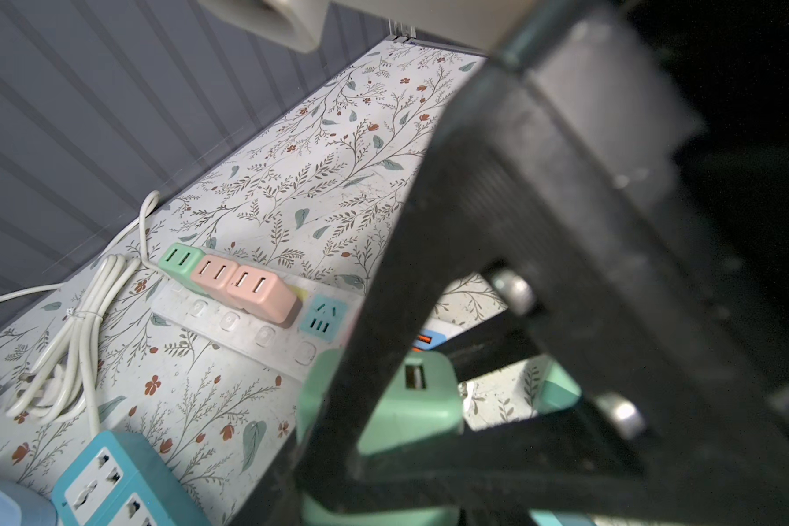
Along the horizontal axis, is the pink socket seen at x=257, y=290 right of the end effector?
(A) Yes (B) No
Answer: (B)
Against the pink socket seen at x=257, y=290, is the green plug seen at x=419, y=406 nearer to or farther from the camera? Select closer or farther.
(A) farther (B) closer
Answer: (B)
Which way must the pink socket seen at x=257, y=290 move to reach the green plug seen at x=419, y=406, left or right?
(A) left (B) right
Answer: (B)
